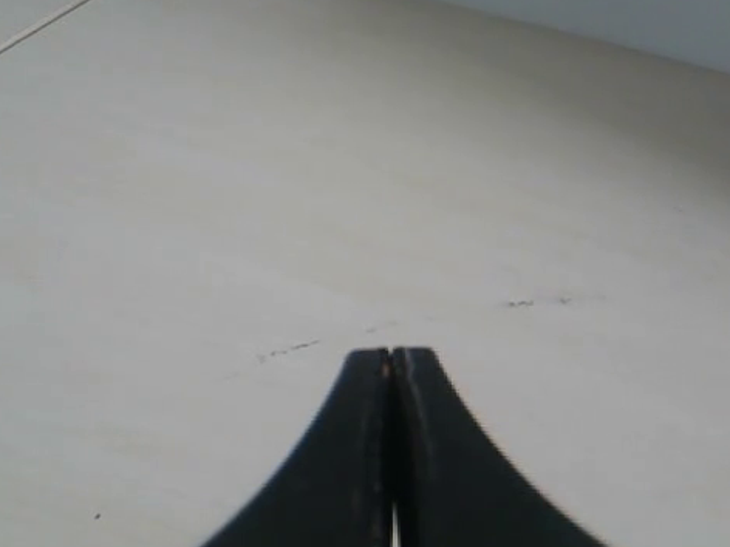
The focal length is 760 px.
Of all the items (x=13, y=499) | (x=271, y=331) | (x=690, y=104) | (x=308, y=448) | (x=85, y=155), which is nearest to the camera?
(x=308, y=448)

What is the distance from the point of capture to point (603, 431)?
33.5 centimetres

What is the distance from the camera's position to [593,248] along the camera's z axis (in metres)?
0.428

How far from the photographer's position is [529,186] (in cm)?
46.4

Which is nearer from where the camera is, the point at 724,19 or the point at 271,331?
the point at 271,331

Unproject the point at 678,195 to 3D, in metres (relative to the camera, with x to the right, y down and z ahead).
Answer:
(0.199, -0.050, 0.479)

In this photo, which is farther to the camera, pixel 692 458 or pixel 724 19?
pixel 724 19

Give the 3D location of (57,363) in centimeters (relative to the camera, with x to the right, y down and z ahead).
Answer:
(-12.6, 3.7, 32.4)

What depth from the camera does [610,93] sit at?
22.47 inches

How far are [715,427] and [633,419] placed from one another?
3.8 centimetres

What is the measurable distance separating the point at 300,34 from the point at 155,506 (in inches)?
15.49

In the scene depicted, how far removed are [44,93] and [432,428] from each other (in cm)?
44.7

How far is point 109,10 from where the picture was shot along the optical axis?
55.9 cm

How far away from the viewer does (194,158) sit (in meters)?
0.439

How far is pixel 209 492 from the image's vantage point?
0.292 metres

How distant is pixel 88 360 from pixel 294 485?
0.268 meters

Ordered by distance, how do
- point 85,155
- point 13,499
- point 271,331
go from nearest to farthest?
point 13,499, point 271,331, point 85,155

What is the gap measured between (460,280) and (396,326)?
0.165 ft

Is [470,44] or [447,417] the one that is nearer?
[447,417]

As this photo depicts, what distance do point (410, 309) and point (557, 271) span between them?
0.091 m

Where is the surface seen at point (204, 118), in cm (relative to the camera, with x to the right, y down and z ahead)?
(-10.0, -9.7, 47.1)

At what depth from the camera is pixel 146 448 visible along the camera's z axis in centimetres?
30.1

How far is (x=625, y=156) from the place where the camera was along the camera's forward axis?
19.90 inches
